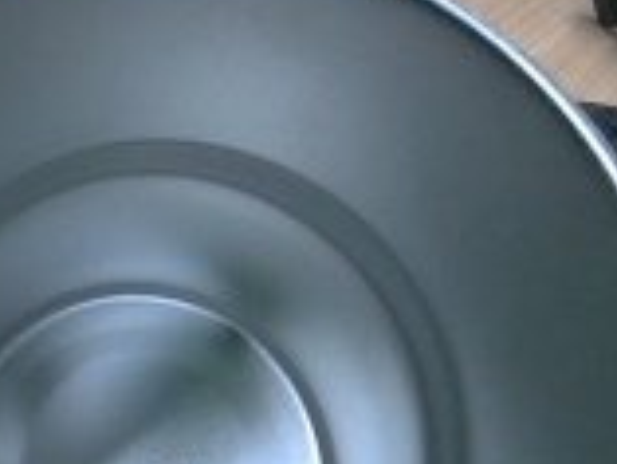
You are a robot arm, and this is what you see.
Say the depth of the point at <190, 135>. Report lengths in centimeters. Around 9.5 cm.
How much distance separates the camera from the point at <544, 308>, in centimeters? Maybe 8.6 cm.
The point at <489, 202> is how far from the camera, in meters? I'd estimate 0.089 m.
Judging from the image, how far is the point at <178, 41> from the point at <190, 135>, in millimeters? Somewhere around 12 mm.
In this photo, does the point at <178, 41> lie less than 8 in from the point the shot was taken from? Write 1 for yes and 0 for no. 1
